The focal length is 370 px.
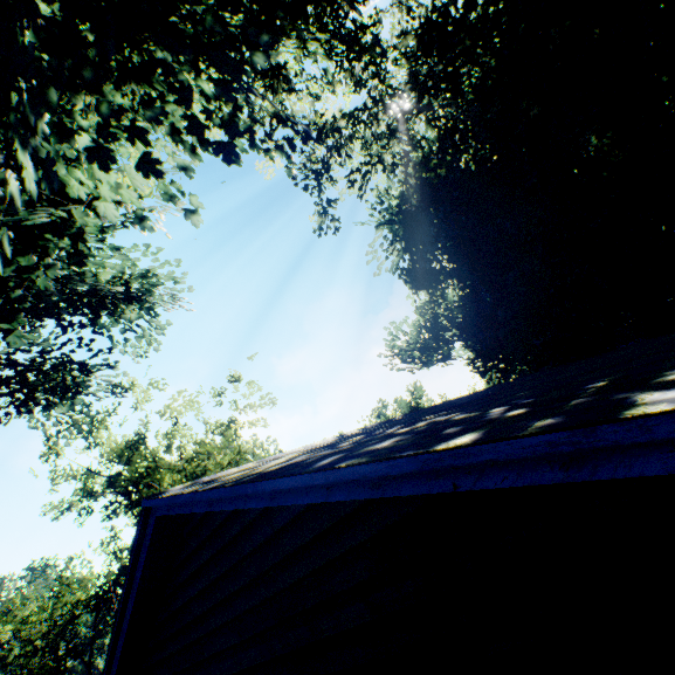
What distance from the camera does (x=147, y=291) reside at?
71.8 ft

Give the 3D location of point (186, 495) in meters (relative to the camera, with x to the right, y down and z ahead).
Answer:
(-1.42, 1.49, 3.59)

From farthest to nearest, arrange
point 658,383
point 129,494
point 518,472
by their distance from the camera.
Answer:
point 129,494 → point 658,383 → point 518,472

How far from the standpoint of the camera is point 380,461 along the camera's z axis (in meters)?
1.93

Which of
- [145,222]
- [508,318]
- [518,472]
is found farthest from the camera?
[508,318]

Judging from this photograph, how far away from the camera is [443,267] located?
1721cm

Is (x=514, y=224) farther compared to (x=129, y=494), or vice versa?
(x=129, y=494)

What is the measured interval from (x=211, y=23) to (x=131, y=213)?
2025 cm

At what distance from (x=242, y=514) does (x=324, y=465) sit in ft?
7.06

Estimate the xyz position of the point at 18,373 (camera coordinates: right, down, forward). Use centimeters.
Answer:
(-1606, 182, 1926)

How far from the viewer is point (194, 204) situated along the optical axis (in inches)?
269

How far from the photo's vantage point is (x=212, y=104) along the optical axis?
296 inches

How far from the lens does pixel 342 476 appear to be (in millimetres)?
2130

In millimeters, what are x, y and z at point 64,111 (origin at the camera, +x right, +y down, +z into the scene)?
(-3994, -3317, 5517)

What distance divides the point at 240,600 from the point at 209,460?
81.5 feet

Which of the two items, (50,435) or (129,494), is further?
(129,494)

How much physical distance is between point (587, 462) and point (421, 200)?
53.3 feet

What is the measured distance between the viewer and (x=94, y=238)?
1576 cm

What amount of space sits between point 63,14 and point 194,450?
22619 mm

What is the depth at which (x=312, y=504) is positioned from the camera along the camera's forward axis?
325 cm

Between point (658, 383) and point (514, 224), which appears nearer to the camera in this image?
point (658, 383)

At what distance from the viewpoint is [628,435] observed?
3.94 ft

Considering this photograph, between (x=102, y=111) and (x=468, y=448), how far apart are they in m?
5.61
